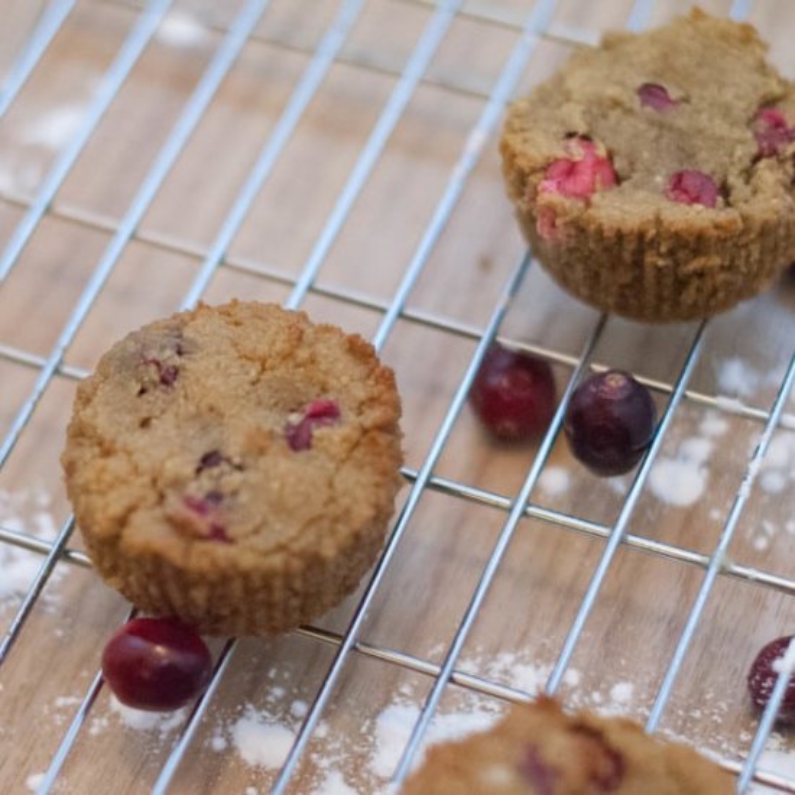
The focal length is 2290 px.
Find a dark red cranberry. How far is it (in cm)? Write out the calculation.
Location: (156, 664)
Edges: (103, 662), (210, 667)
Span in pixels = √((210 − 103)² + (667 − 662)²) = 107 px
True span ≈ 1.9 cm
Distance from the camera = focal length × true span ÷ span in pixels = 2290 × 1.9 ÷ 107 = 40.7 cm
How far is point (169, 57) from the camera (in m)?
0.510
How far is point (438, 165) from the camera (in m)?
0.491
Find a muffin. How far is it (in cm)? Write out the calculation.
Location: (236, 466)
Edges: (83, 529), (398, 396)
Span in pixels = √((398 − 83)² + (529 − 396)²) = 342 px
True span ≈ 5.9 cm
Distance from the camera = focal length × true span ÷ span in pixels = 2290 × 5.9 ÷ 342 = 39.5 cm
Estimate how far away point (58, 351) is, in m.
0.447
